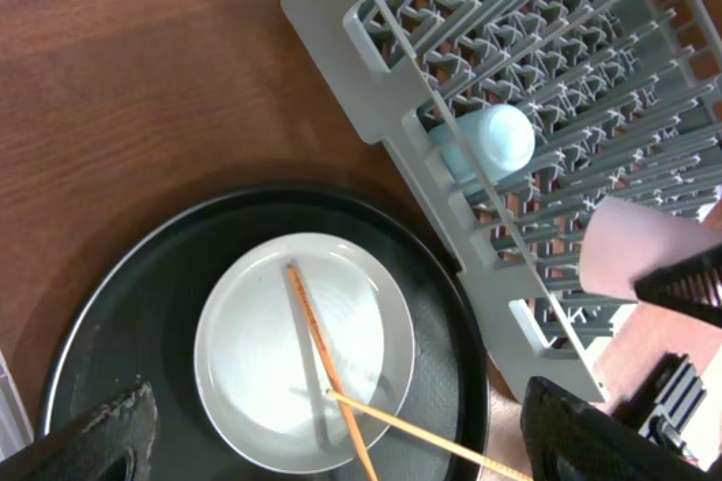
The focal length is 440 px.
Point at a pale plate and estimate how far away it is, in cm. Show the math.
Position in the image: (277, 420)
Opposite edges: (222, 436), (382, 266)
Apparent size = √((382 - 222)² + (436 - 266)²) = 233 px
Physical size ≈ 18.5 cm
Distance from the camera = focal length × physical size / apparent size = 440 × 18.5 / 233 = 34.9 cm
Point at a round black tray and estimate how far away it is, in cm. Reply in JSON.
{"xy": [128, 342], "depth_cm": 31.6}
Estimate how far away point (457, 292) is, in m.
0.42
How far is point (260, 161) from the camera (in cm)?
38.5
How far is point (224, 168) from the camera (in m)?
0.37
